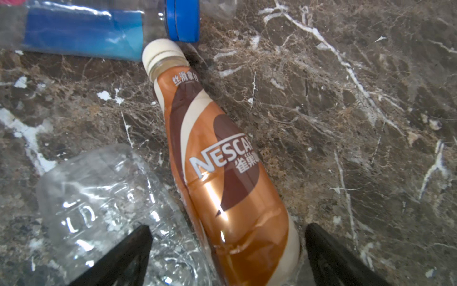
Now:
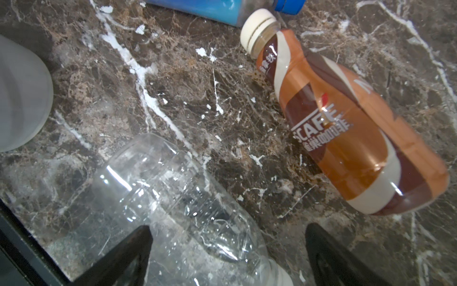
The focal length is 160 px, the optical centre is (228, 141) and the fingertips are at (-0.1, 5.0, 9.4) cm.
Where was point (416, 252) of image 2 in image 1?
[359, 249]
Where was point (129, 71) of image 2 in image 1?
[14, 136]
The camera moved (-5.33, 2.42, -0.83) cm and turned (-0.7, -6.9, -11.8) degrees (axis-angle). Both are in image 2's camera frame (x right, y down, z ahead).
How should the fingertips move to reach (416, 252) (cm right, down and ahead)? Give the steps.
Same point in image 1: (359, 249)
Lens distortion: small
With the camera's turn undone = (359, 249) rotated by (0.7, 6.9, 11.8) degrees = (365, 286)
Disparity in x = 365 - 416 = -51 px
Pixels from centre = 365 - 228 = 137 px
Depth = (focal length * move right - pixels from centre * move ahead) / disparity = (160 * (-5.33) - 137 * (-0.83)) / (-51) = (-852.8 - (-113.71)) / (-51) = -739.09 / (-51) = 14.5 cm
Right of the camera: about 17.1 cm
Down from the camera: about 9.5 cm
From the fingertips = (right, down, depth) - fingertips = (17.1, 9.5, 14.5) - (-0.1, 5.0, 9.4) = (17.2, 4.5, 5.1) cm
Between the fingers? no
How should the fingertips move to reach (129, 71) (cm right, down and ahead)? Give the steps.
Same point in image 1: (14, 136)
Lens distortion: small
With the camera's turn undone = (14, 136) rotated by (0.7, 6.9, 11.8) degrees = (65, 99)
Disparity in x = 65 - 129 = -64 px
Pixels from centre = 65 - 228 = -163 px
Depth = (focal length * move right - pixels from centre * move ahead) / disparity = (160 * (-5.33) - (-163) * (-0.83)) / (-64) = (-852.8 - 135.29) / (-64) = -988.09 / (-64) = 15.4 cm
Right of the camera: about -9.5 cm
Down from the camera: about -6.3 cm
From the fingertips = (right, down, depth) - fingertips = (-9.5, -6.3, 15.4) - (-0.1, 5.0, 9.4) = (-9.4, -11.3, 6.0) cm
Between the fingers? no
